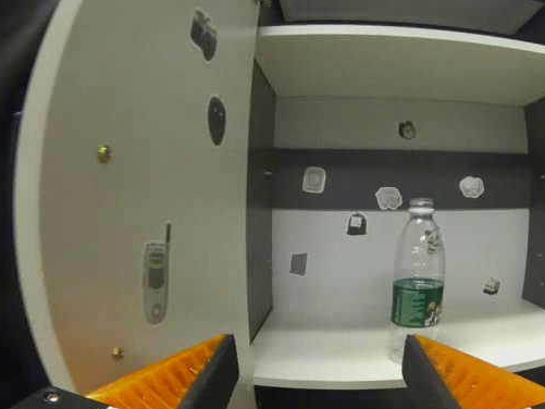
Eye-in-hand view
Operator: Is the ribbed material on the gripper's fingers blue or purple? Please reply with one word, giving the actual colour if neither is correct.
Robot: Orange
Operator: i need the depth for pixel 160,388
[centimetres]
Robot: Around 10.6 cm
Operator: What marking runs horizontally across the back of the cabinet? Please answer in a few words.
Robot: A wide dark grey stripe
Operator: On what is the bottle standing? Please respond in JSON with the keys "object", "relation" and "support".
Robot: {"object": "bottle", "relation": "on", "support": "white shelf"}
